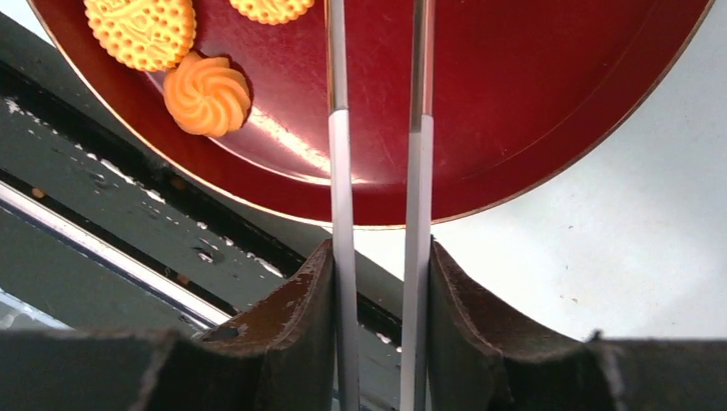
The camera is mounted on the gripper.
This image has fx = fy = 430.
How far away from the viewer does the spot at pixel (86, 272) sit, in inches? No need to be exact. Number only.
11
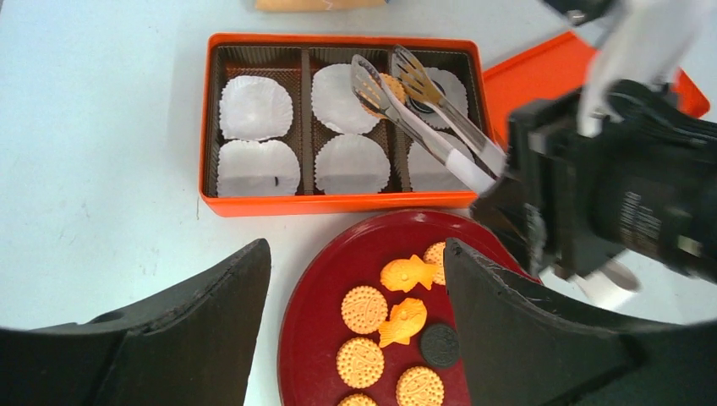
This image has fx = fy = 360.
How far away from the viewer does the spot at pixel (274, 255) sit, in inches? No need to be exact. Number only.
16
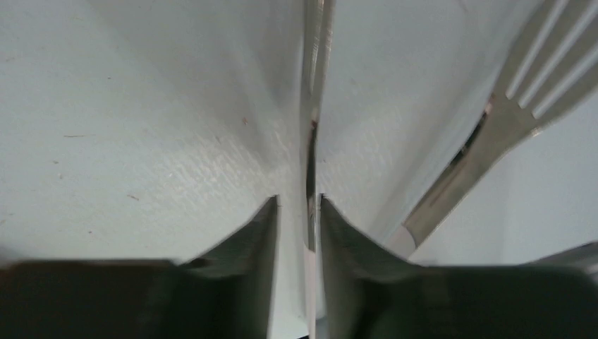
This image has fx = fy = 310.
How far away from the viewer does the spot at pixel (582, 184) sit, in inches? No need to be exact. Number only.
8
